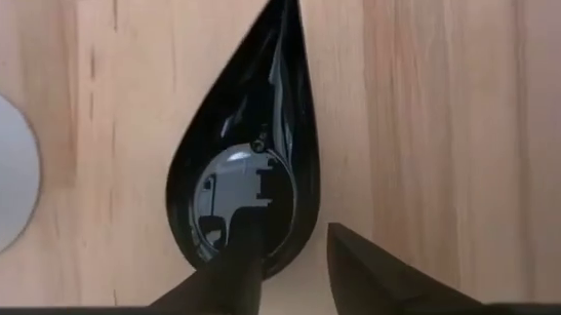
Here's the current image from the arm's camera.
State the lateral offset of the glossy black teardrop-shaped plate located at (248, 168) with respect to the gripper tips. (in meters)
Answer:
0.016 meters to the left.
